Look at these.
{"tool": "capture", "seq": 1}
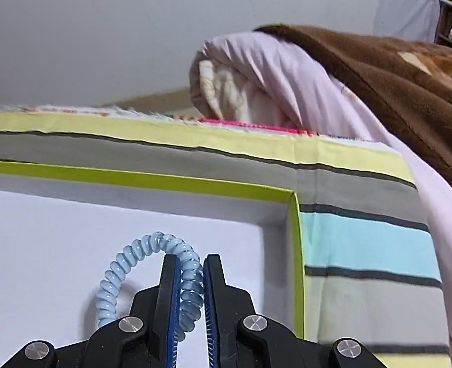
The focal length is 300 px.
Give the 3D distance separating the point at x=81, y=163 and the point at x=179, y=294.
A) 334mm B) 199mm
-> B)
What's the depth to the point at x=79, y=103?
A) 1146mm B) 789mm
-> A)
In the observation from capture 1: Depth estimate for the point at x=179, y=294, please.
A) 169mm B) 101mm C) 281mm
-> B)
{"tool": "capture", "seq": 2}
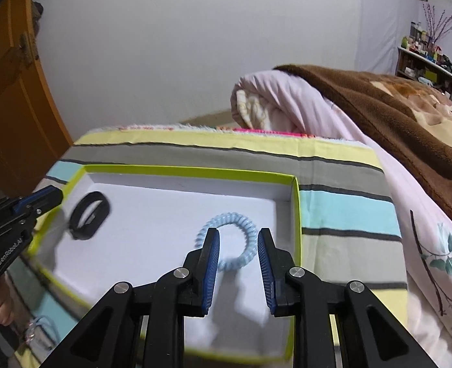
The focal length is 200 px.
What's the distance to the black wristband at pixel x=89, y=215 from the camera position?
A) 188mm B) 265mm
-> A)
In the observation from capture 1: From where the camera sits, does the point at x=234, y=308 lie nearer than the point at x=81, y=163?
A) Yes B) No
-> A)
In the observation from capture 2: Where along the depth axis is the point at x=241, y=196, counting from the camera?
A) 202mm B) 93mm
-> A)
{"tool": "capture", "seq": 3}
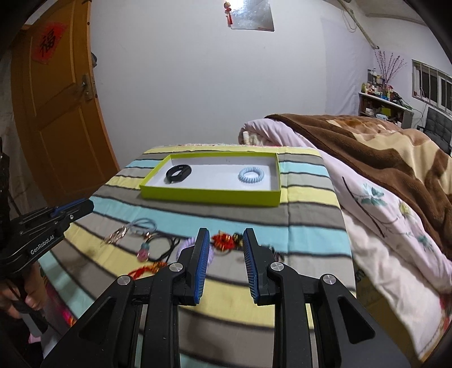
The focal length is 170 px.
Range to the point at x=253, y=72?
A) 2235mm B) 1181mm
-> B)
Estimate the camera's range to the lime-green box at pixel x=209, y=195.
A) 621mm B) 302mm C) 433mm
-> B)
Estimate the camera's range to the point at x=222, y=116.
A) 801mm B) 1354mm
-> B)
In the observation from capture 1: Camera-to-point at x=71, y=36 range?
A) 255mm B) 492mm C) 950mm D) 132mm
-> C)
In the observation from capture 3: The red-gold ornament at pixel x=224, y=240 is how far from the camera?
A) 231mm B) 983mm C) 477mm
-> A)
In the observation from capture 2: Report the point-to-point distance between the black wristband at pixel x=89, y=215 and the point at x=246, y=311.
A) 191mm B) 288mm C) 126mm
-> A)
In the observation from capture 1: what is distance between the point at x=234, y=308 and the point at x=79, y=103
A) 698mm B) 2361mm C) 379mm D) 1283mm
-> D)
